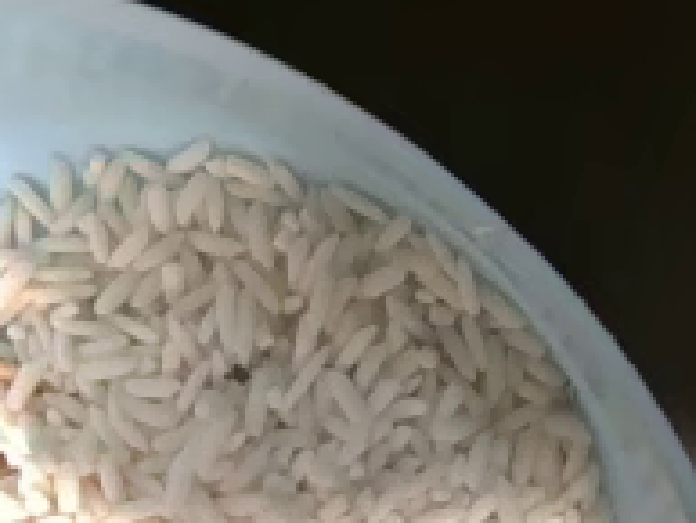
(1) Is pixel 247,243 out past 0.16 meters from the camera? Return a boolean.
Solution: False
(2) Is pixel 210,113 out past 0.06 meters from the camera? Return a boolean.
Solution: True
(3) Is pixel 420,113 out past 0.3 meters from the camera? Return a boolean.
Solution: False
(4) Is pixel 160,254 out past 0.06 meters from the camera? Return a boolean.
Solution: True
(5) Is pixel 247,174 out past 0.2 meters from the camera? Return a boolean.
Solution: False
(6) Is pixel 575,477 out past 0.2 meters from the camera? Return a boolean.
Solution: False
